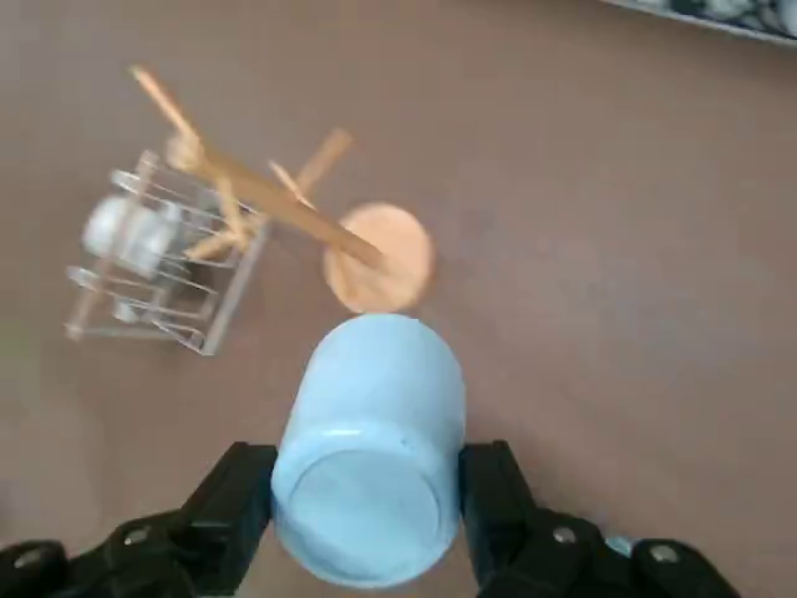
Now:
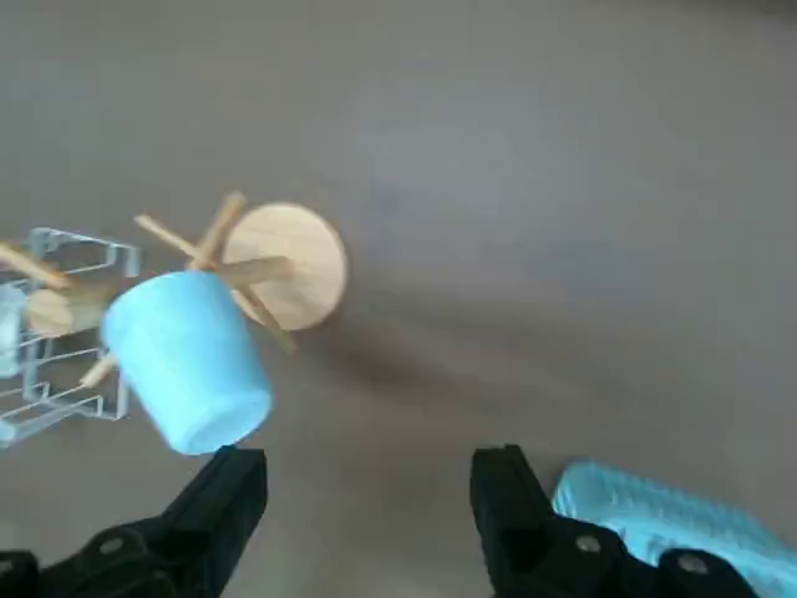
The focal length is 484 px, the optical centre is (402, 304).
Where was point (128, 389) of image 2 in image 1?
[223, 333]
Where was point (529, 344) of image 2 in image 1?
[582, 384]
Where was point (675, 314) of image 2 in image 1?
[752, 393]
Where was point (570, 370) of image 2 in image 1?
[620, 423]
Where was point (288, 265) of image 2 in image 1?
[377, 255]
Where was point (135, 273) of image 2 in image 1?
[258, 237]
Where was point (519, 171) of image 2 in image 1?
[608, 215]
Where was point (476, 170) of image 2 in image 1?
[566, 206]
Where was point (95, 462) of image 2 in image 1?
[172, 387]
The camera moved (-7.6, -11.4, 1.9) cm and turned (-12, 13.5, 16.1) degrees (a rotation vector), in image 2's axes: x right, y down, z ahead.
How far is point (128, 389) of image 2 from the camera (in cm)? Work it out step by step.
In image 1: (223, 333)
Lens distortion: small
Corrected for the turn = (223, 333) rotated by (12, -13.5, -16.1) degrees = (83, 302)
Disparity in y = 302 − 389 = -87 px
Pixels from centre = 302 − 304 = -2 px
Depth = (focal length × move down − pixels from centre × move ahead) / disparity = (484 × (-11.4) − (-2) × 1.9) / (-87) = (-5517.6 − (-3.8)) / (-87) = -5513.8 / (-87) = 63.4 cm
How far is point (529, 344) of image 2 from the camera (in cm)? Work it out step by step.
In image 1: (582, 384)
Lens distortion: small
Corrected for the turn = (582, 384) rotated by (12, -13.5, -16.1) degrees = (461, 247)
Disparity in y = 247 − 344 = -97 px
Pixels from centre = 247 − 304 = -57 px
Depth = (focal length × move down − pixels from centre × move ahead) / disparity = (484 × (-11.4) − (-57) × 1.9) / (-97) = (-5517.6 − (-108.3)) / (-97) = -5409.3 / (-97) = 55.8 cm
